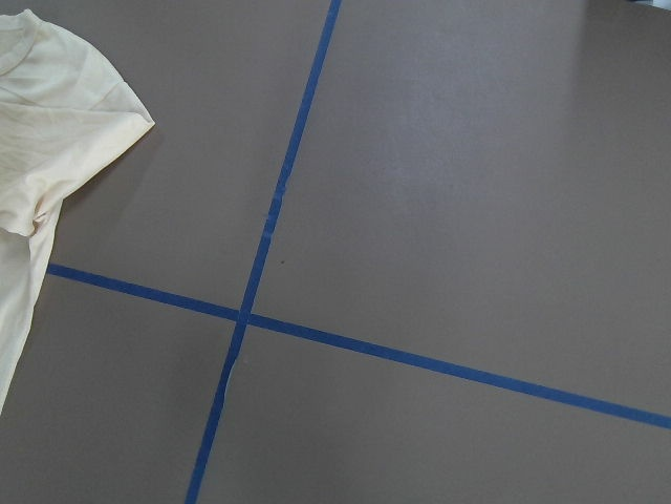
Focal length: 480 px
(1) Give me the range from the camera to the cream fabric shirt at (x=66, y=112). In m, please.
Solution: Looks like 0.475 metres.
